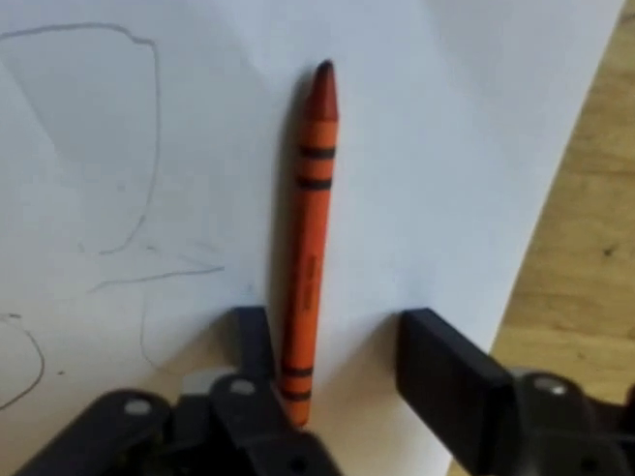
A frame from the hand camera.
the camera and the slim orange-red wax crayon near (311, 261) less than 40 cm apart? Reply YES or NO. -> YES
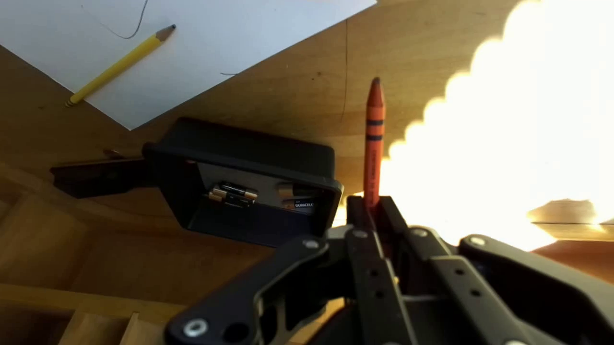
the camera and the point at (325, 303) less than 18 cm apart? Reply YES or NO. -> YES
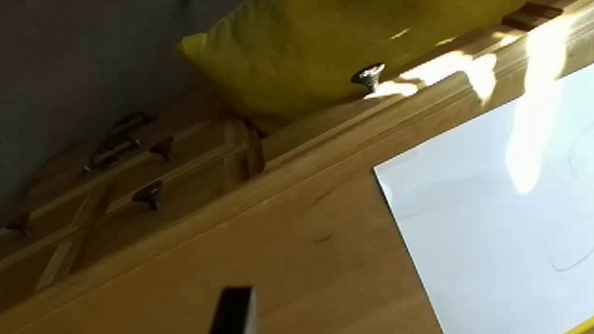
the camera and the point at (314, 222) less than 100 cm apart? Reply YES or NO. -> YES
